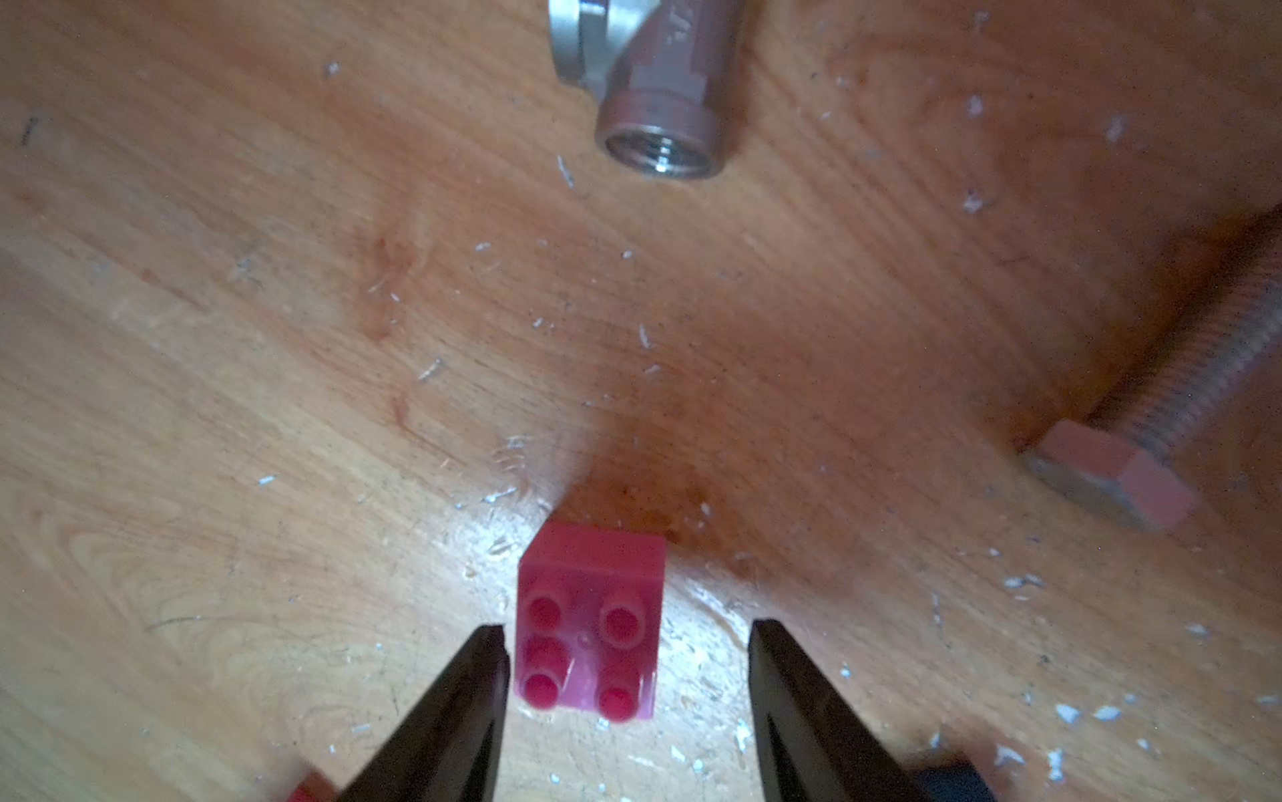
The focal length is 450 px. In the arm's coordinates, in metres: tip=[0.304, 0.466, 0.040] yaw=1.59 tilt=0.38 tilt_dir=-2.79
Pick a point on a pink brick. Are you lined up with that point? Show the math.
Pink brick: pixel (591, 624)
Going straight down, the gripper lands at: (630, 648)
Gap right in the picture ~ -0.008 m
Gap up in the picture ~ 0.006 m
Picture right, in the arm's axes = (cos(yaw), sin(yaw)) = (cos(1.59), sin(1.59)) = (-0.019, 1.000)
Picture up, in the arm's axes = (-sin(yaw), cos(yaw)) = (-1.000, -0.019)
Move = gap right * picture right + gap up * picture up = -0.008 * (-0.019, 1.000) + 0.006 * (-1.000, -0.019) = (-0.006, -0.008) m
Target = tip + move = (0.304, 0.466) + (-0.006, -0.008) = (0.298, 0.458) m
Distance to move = sqrt((-0.006)**2 + (-0.008)**2) = 0.010 m
Lined up (within 0.02 m)? 0.010 < 0.02, so yes
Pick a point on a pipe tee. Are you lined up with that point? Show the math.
Pipe tee: pixel (660, 89)
Going straight down, the gripper lands at: (630, 648)
Gap right in the picture ~ 0.005 m
Gap up in the picture ~ 0.102 m
Picture right, in the arm's axes = (cos(yaw), sin(yaw)) = (cos(1.59), sin(1.59)) = (-0.019, 1.000)
Picture up, in the arm's axes = (-sin(yaw), cos(yaw)) = (-1.000, -0.019)
Move = gap right * picture right + gap up * picture up = 0.005 * (-0.019, 1.000) + 0.102 * (-1.000, -0.019) = (-0.102, 0.003) m
Target = tip + move = (0.304, 0.466) + (-0.102, 0.003) = (0.202, 0.469) m
Distance to move = sqrt((-0.102)**2 + 0.003**2) = 0.102 m
Lined up (within 0.02 m)? 0.102 >= 0.02, so no
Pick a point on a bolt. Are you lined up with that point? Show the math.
Bolt: pixel (1109, 480)
Going straight down, the gripper lands at: (630, 648)
Gap right in the picture ~ 0.089 m
Gap up in the picture ~ 0.037 m
Picture right, in the arm's axes = (cos(yaw), sin(yaw)) = (cos(1.59), sin(1.59)) = (-0.019, 1.000)
Picture up, in the arm's axes = (-sin(yaw), cos(yaw)) = (-1.000, -0.019)
Move = gap right * picture right + gap up * picture up = 0.089 * (-0.019, 1.000) + 0.037 * (-1.000, -0.019) = (-0.039, 0.088) m
Target = tip + move = (0.304, 0.466) + (-0.039, 0.088) = (0.265, 0.554) m
Distance to move = sqrt((-0.039)**2 + 0.088**2) = 0.096 m
Lined up (within 0.02 m)? 0.096 >= 0.02, so no
